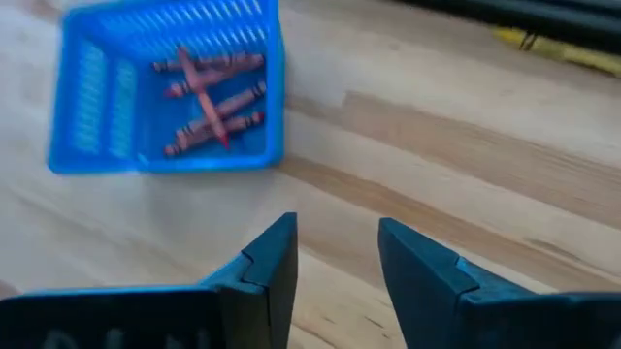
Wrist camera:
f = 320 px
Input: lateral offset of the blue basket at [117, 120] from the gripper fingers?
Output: 0.161 m to the left
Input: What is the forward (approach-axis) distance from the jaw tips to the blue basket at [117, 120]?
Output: approximately 0.140 m
